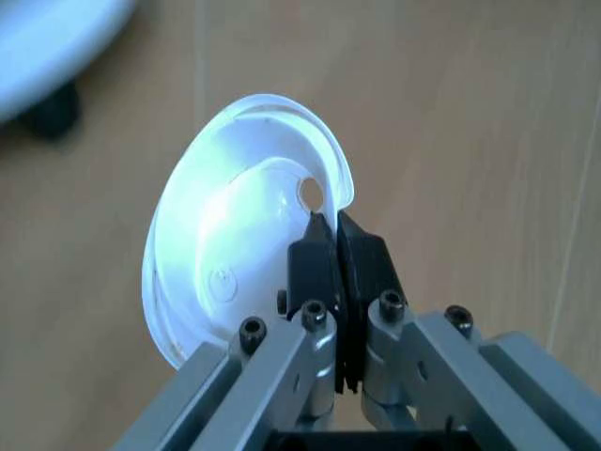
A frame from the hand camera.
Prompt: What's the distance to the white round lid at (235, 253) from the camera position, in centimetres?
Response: Estimated at 15.7 cm.

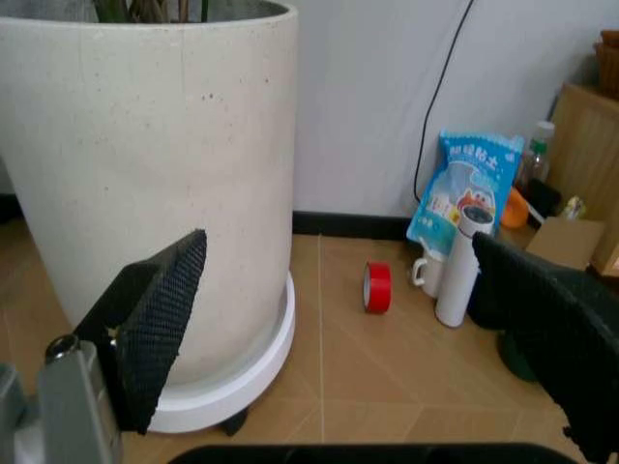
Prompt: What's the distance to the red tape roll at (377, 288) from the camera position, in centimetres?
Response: Estimated at 73.6 cm.

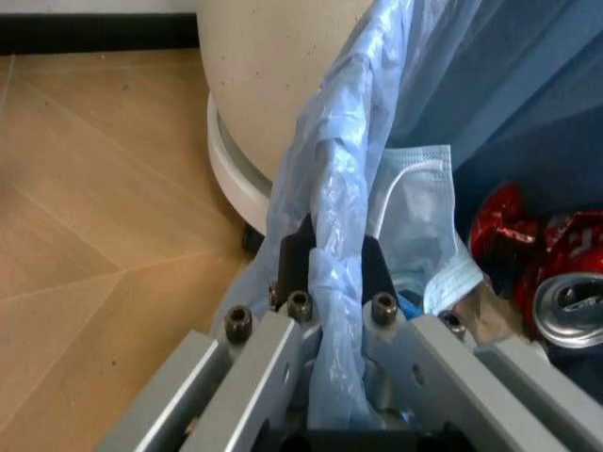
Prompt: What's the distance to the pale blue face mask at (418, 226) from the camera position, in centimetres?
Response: Estimated at 18.4 cm.

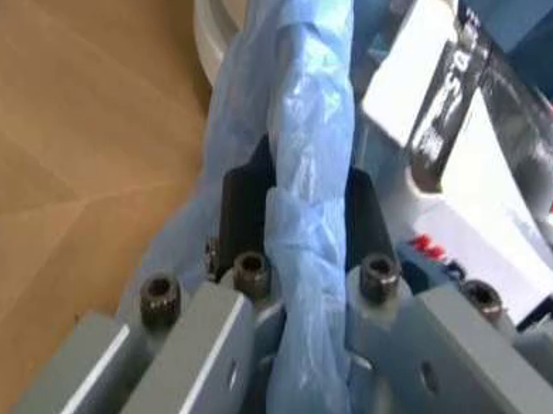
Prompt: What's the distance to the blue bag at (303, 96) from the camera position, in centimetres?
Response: Estimated at 9.4 cm.

